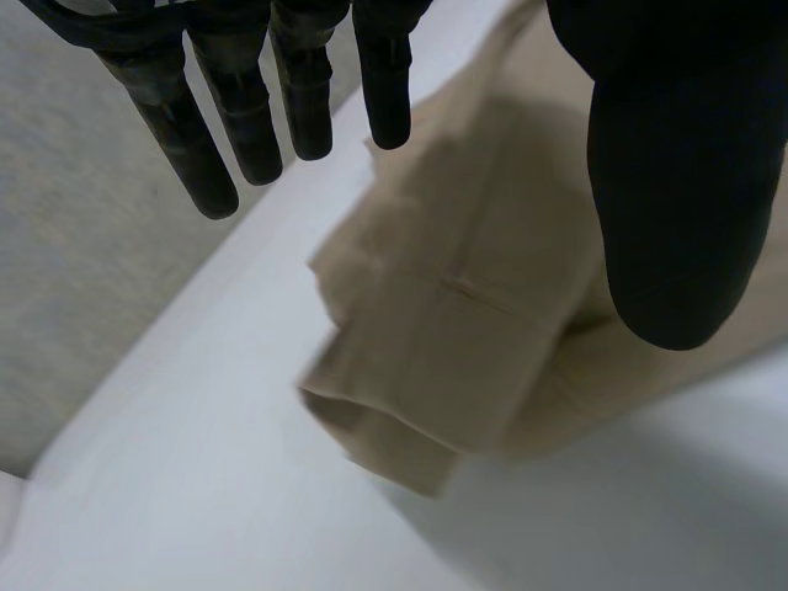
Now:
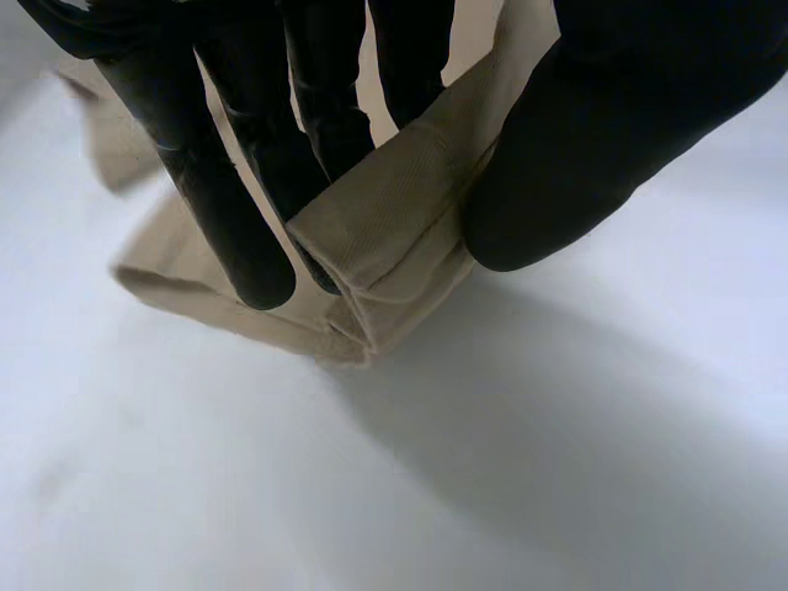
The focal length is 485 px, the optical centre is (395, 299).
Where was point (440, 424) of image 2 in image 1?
out of view
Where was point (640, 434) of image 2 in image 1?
out of view
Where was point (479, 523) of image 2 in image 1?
out of view
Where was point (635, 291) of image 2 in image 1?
out of view
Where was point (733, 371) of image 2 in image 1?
out of view
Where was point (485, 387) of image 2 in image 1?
out of view
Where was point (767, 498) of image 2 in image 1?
out of view
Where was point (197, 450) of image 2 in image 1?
out of view
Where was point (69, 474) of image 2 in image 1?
out of view
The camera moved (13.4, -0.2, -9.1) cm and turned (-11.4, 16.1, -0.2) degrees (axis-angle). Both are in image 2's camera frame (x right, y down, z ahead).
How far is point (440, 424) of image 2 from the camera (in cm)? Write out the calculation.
Match in image 1: out of view, so can't triangulate
Estimated depth: about 20.1 cm
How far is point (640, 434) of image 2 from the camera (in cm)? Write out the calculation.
Match in image 1: out of view, so can't triangulate
Estimated depth: about 18.0 cm
